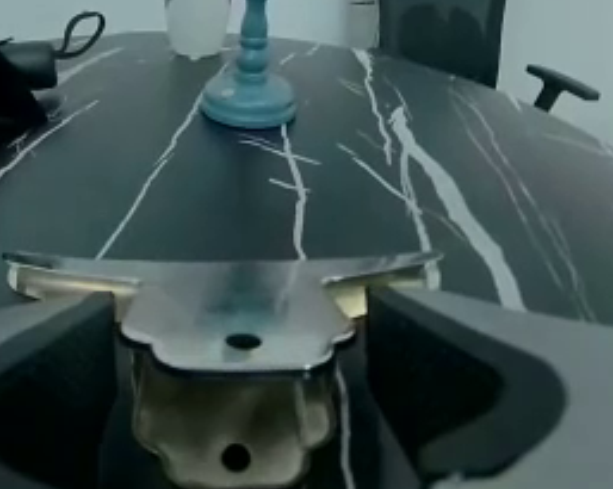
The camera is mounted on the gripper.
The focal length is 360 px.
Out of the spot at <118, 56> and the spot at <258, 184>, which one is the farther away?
spot at <118, 56>
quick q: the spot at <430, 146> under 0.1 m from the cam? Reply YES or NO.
NO
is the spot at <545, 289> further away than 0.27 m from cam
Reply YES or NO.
NO
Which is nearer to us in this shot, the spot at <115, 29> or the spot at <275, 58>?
spot at <275, 58>
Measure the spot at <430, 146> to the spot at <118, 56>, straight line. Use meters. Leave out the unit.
0.320
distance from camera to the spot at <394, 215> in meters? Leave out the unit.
0.192
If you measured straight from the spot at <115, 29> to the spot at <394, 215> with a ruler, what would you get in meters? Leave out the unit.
0.616
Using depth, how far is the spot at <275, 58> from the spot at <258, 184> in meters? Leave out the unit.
0.244
